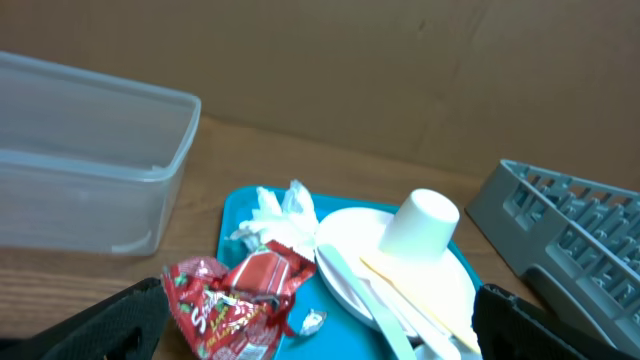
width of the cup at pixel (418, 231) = 0.06 m
